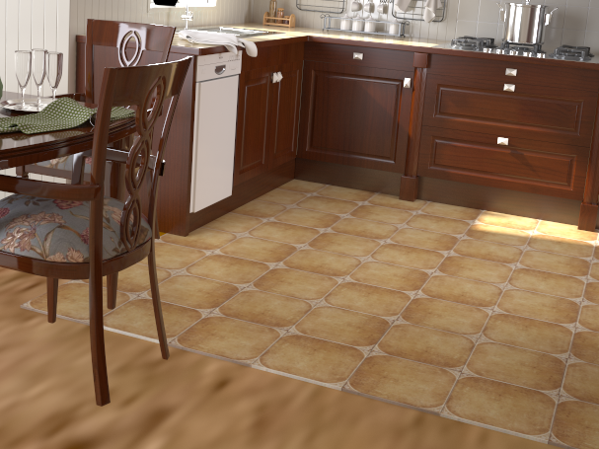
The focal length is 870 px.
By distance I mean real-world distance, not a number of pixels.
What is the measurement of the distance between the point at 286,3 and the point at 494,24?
1.26m

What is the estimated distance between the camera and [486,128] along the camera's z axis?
4410mm

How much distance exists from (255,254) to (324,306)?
58cm

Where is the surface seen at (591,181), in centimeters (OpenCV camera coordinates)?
(141, -21, 426)

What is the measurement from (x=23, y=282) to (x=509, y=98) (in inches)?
98.7

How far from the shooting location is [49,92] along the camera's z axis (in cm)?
372

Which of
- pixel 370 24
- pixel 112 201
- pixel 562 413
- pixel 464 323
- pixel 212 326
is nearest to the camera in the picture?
pixel 112 201

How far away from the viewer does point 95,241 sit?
6.11 ft

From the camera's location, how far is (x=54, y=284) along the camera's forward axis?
2.29m

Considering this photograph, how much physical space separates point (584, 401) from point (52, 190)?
164 cm

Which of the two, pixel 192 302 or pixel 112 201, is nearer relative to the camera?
pixel 112 201

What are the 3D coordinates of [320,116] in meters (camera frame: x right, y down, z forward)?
(0.11, -0.59, 4.72)

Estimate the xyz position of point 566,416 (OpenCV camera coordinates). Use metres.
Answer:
(0.73, 0.52, 2.48)

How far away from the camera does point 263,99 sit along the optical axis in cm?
427

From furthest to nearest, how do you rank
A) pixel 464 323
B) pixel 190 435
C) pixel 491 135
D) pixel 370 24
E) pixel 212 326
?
pixel 370 24
pixel 491 135
pixel 464 323
pixel 212 326
pixel 190 435

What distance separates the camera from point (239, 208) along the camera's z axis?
4231 mm

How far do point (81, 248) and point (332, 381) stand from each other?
976 millimetres

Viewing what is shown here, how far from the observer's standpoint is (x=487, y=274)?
357 centimetres

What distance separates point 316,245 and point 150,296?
3.05 feet

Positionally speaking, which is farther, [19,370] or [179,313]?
[179,313]

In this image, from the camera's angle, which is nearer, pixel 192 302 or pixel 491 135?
pixel 192 302

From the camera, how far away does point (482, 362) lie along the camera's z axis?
277 cm

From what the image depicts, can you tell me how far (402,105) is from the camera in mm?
4539
